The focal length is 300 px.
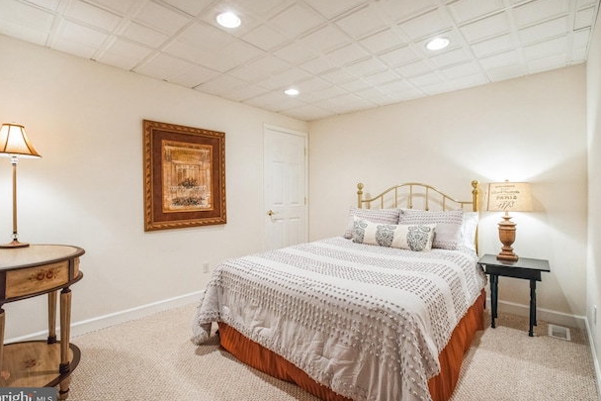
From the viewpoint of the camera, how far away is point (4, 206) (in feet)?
7.47

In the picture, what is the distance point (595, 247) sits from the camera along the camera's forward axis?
2.08m

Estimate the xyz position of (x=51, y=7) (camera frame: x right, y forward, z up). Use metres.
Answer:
(-1.56, 1.89, 1.21)

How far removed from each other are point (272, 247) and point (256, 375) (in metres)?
2.28

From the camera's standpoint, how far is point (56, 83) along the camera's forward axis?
2.48m

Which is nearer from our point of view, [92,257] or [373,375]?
[373,375]

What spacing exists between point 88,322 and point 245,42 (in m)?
2.71

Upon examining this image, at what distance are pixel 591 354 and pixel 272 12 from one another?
3274mm

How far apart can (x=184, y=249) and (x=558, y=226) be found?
372 centimetres

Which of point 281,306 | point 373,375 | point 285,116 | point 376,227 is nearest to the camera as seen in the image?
point 373,375

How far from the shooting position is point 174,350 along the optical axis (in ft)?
7.67

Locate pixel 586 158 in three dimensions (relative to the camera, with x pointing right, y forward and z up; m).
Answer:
(2.49, 2.58, 0.36)

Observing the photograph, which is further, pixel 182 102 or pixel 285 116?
pixel 285 116

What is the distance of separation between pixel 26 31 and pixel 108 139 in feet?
2.97

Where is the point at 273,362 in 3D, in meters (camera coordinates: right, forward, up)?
(-0.18, 2.00, -1.07)

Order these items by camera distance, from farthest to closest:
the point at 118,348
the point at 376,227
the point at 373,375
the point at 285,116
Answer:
1. the point at 285,116
2. the point at 376,227
3. the point at 118,348
4. the point at 373,375

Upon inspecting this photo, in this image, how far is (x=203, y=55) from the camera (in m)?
2.52

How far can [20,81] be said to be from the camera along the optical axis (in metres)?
2.31

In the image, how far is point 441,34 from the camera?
215 centimetres

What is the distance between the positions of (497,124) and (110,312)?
4189 millimetres

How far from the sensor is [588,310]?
2482mm

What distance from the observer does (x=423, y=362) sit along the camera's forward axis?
141 cm

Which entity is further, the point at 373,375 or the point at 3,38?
the point at 3,38
